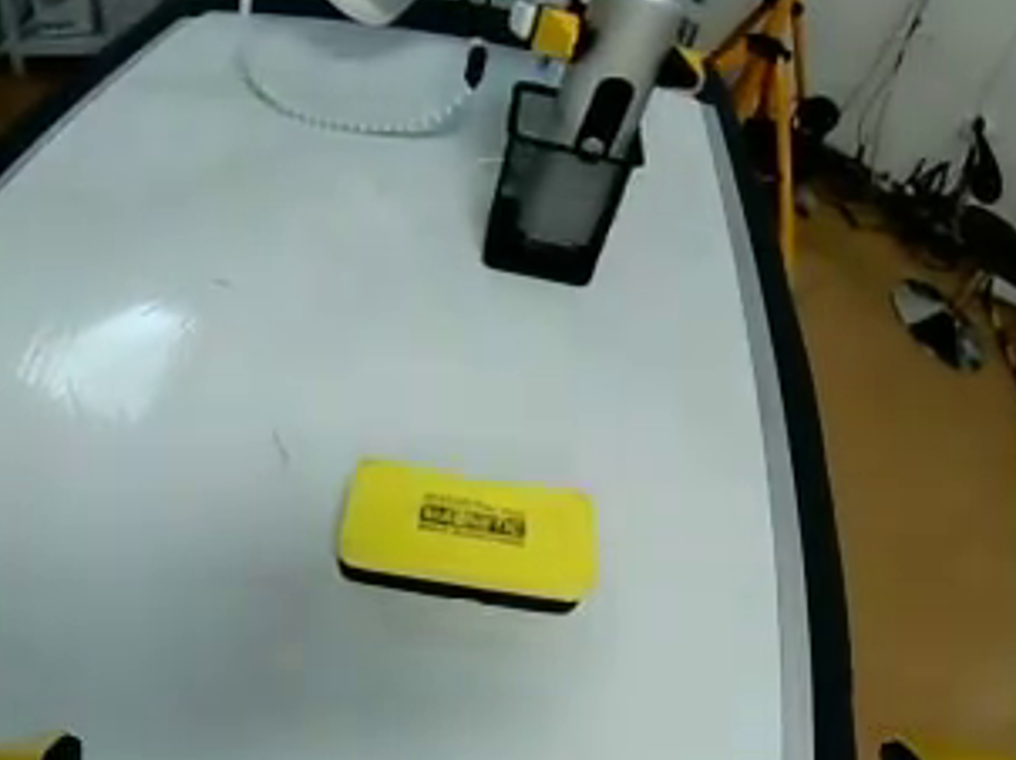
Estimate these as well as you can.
To grasp the eraser, the gripper must open about 5 cm.
The 3D distance between the holder at (563,193) and the eraser at (465,539) comes to 21 cm.
The true length of the eraser, not its pixel size, is 11 cm.
